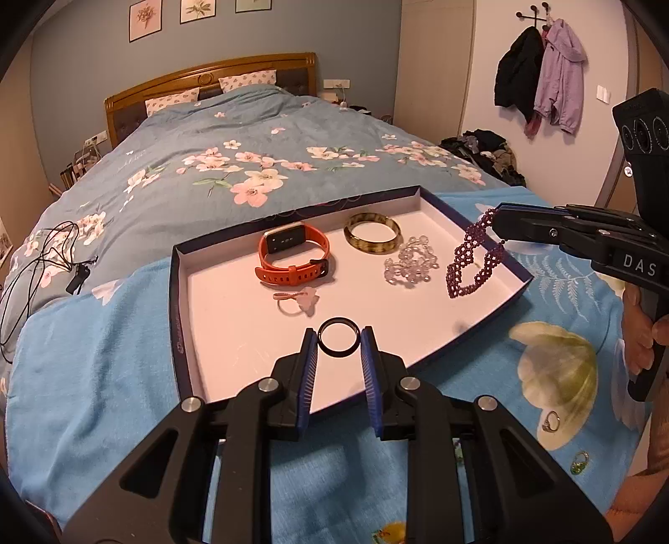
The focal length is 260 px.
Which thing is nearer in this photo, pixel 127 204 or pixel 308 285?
pixel 308 285

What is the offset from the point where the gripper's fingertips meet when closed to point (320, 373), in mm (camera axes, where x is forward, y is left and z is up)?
(34, 11, -36)

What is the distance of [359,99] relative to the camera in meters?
2.07

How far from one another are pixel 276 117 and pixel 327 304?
133.4 cm

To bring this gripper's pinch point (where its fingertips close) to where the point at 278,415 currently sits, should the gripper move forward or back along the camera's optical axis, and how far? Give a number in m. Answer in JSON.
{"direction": "back", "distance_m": 0.062}

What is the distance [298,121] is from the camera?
1041mm

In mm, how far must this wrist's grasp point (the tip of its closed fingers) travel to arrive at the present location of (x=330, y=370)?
50

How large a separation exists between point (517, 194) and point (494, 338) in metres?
0.38

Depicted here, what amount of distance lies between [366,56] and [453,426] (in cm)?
263.5

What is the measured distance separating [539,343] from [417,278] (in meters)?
0.14

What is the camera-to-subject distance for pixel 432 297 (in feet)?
0.71

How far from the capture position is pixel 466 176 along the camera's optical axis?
66.2 cm

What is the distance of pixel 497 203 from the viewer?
1.190 ft

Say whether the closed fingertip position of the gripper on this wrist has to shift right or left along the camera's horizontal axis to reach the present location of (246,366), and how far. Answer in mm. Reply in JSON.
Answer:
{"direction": "left", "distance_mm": 64}

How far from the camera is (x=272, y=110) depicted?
131.5cm

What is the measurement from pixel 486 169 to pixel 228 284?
5.212 ft

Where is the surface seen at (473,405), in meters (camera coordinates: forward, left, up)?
(0.066, -0.044, -0.044)

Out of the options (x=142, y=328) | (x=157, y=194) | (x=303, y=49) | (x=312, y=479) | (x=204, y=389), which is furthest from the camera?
(x=303, y=49)

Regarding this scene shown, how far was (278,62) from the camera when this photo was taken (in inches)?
59.25

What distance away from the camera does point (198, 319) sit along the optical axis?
7.44 inches

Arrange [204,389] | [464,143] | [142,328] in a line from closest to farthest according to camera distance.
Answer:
[204,389] < [142,328] < [464,143]

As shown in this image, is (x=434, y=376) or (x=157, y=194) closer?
(x=434, y=376)

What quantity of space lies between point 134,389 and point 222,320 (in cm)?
9.7

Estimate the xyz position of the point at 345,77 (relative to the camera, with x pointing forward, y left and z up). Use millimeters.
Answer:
(1857, -72, 1740)

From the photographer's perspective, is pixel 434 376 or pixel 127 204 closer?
pixel 434 376

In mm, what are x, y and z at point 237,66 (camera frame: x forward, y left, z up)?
(1400, 765, 1556)

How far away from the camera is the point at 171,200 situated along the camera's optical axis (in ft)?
1.34
